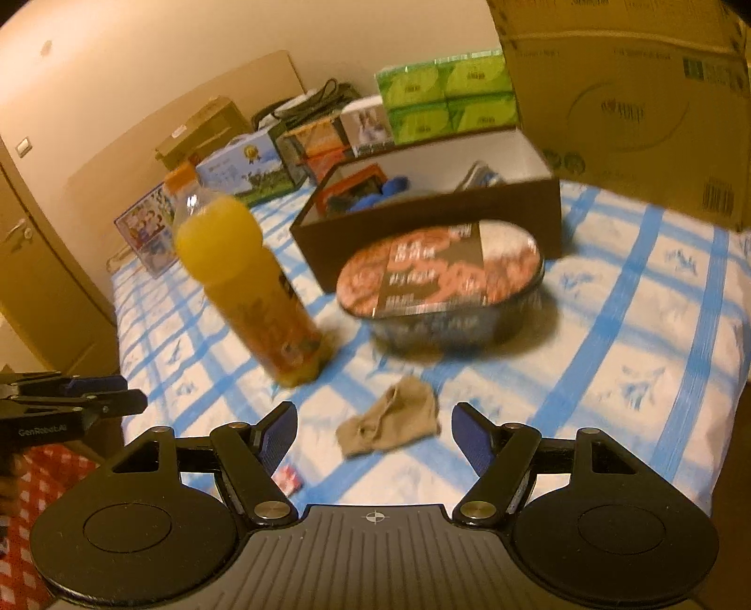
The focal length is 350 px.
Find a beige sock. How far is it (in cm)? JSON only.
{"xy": [405, 414], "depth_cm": 30.9}
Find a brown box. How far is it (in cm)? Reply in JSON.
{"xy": [436, 166], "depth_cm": 57.2}
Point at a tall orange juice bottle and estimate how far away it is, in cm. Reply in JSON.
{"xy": [220, 248], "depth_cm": 29.7}
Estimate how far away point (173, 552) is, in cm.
4.0
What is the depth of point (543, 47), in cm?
35.5
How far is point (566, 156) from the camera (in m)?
0.478
